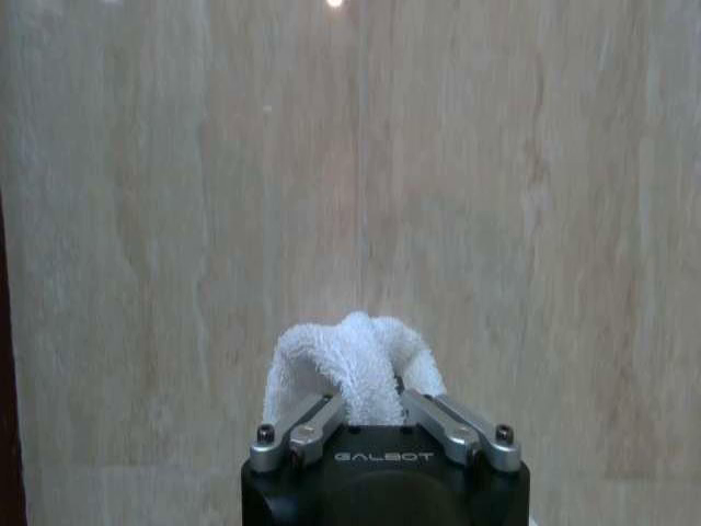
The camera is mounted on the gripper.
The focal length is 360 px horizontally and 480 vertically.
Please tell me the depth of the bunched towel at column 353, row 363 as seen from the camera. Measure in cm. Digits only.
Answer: 15.9
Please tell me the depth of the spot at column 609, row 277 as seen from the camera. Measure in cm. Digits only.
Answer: 23.8
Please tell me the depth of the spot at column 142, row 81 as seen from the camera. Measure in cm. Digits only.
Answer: 24.5
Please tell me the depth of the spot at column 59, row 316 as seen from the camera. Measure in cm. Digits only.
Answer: 25.4
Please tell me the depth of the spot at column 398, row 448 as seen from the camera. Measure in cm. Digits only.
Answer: 12.9
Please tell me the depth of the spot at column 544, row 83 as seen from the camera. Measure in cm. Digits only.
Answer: 23.5
